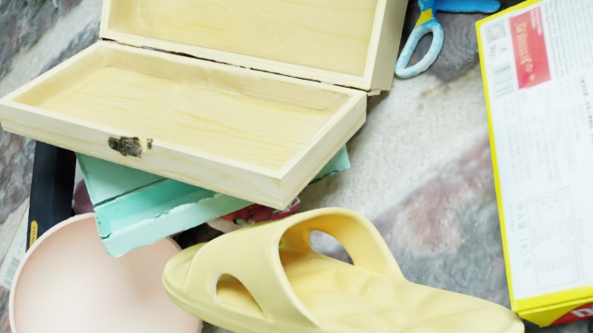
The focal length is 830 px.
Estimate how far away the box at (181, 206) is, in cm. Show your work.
Edge pixels: (79, 172), (350, 165)
True size ~ 20.6 cm
Apparent size = sqrt((350 - 79)**2 + (172 - 165)**2) = 271 px
Depth = focal length * true size / apparent size = 830 * 20.6 / 271 = 63.1 cm
